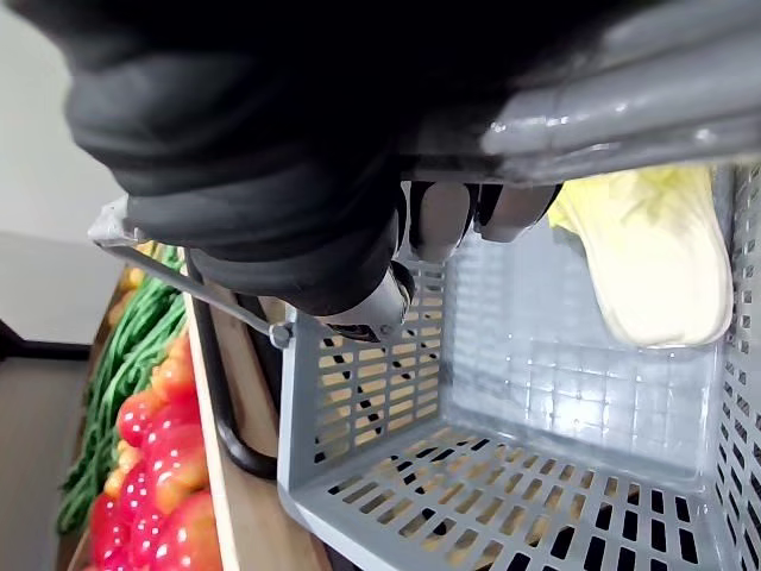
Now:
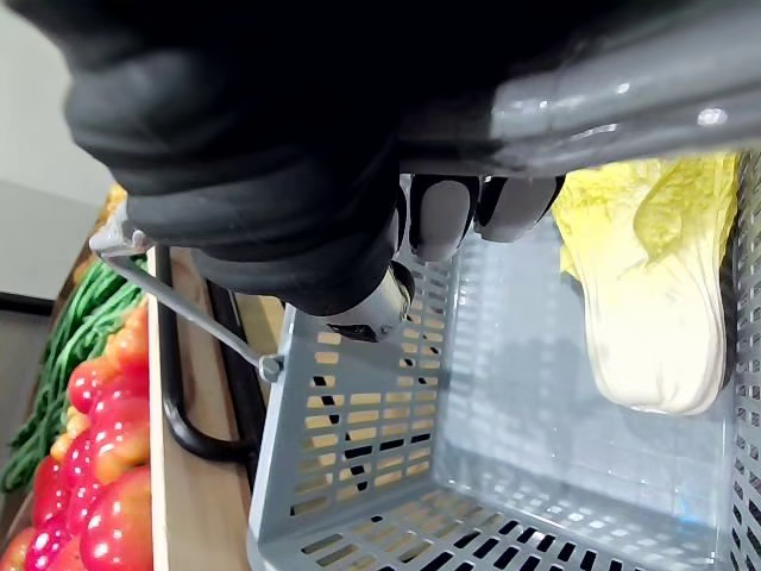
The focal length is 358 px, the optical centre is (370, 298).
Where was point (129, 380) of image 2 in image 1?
[177, 408]
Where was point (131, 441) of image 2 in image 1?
[188, 467]
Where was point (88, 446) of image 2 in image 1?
[143, 478]
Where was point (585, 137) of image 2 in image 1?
on the gripper
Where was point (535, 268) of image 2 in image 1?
[577, 251]
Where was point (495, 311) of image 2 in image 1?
[539, 300]
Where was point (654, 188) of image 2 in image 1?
hidden
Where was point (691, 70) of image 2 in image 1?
on the gripper
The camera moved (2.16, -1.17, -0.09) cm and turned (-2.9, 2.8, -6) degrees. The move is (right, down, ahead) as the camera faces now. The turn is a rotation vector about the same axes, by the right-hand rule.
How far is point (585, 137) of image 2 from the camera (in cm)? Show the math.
In image 1: it moves with the camera, so can't triangulate
Depth by eye ≈ 6.1 cm
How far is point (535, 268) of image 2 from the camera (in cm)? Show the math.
In image 1: (577, 251)
Lens distortion: small
With the camera's turn undone = (577, 251) rotated by (2.9, -2.8, 6) degrees = (560, 255)
Parallax in x = 560 − 535 = 25 px
Pixels from centre = 560 − 370 = 190 px
Depth = (focal length × move right − pixels from centre × move ahead) ÷ parallax = (358 × 2.16 − 190 × (-0.09)) ÷ 25 = (773.28 − (-17.1)) ÷ 25 = 790.38 ÷ 25 = 31.6 cm
